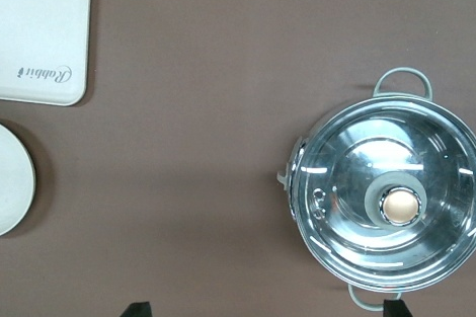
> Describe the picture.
A brown surface seen from above holds a lidded pot with pale handles on the right, with a white rounded-corner item and a round white object partly visible on the left.
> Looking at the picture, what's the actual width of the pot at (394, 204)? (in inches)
Approximately 9.5 inches.
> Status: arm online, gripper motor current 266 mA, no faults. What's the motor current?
266 mA
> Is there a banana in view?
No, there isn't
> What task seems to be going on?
Possibly handling kitchenware on a table
